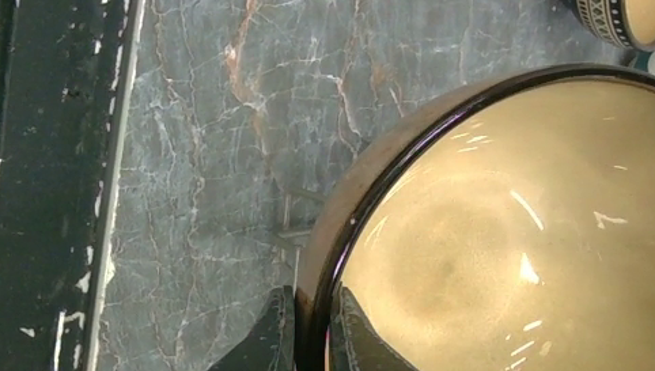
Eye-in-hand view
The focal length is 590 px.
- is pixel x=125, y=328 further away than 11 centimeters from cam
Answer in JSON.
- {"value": true}
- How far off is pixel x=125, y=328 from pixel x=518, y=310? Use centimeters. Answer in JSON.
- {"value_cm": 16.9}
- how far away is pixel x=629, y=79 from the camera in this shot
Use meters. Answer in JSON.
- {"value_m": 0.136}
